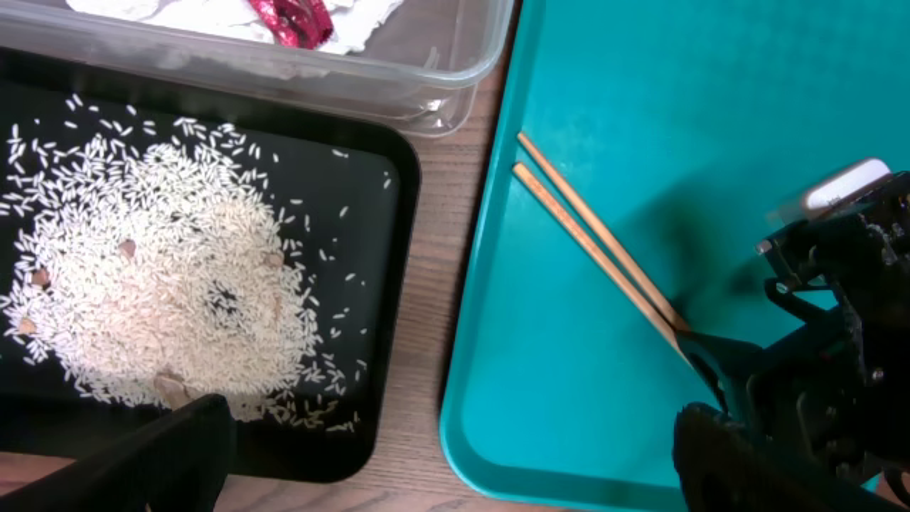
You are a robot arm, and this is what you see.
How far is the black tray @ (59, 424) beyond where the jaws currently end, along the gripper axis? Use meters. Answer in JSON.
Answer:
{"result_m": 0.113}
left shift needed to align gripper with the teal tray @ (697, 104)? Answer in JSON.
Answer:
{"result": false}
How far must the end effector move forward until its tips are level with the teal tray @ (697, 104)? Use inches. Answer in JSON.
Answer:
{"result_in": 9.1}
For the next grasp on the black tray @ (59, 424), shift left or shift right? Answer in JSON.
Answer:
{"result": "left"}
